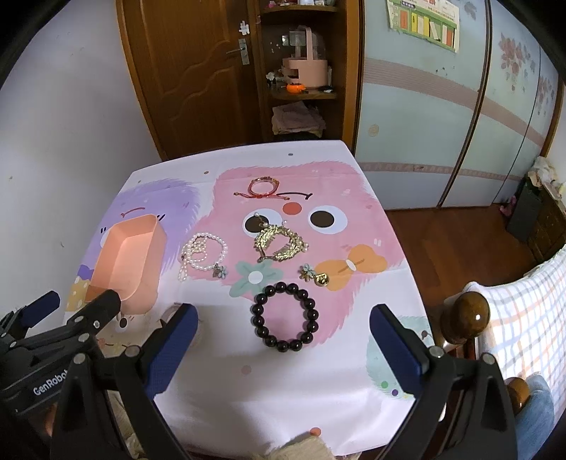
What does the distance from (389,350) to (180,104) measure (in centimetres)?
166.4

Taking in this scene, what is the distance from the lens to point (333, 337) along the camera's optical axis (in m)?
0.24

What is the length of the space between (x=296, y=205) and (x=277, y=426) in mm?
349

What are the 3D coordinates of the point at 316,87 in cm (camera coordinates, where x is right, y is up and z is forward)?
(14.7, 71.0, 78.8)

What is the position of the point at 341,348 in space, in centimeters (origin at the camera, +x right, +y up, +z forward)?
(7.0, -12.5, 23.3)

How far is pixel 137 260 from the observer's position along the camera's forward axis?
0.33 m

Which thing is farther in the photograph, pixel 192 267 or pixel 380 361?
pixel 192 267

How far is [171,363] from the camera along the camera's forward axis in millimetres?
75

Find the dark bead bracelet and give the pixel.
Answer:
(285,317)

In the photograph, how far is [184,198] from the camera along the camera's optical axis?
0.43m

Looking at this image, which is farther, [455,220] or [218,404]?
[455,220]

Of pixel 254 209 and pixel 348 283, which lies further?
pixel 254 209

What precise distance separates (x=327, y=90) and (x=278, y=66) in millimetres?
566

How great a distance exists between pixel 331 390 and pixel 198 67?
1625mm

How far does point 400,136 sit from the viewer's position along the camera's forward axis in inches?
33.50

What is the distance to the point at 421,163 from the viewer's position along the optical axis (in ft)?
3.20

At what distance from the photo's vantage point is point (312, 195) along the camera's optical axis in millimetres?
406

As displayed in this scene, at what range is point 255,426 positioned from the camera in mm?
178
